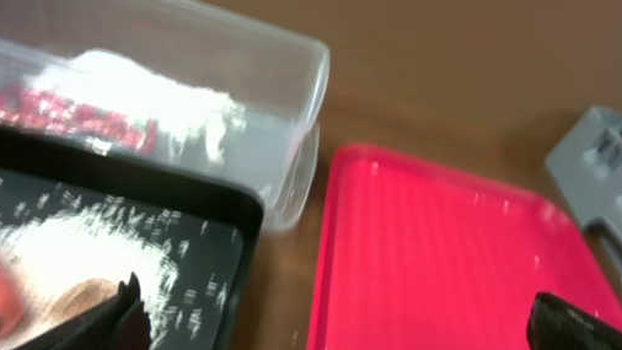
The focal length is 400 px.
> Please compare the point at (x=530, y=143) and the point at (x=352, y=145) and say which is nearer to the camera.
point at (x=352, y=145)
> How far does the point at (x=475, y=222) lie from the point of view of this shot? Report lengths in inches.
16.7
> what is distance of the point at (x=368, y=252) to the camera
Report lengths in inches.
13.9
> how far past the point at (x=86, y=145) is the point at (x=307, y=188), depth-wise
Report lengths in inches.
3.1
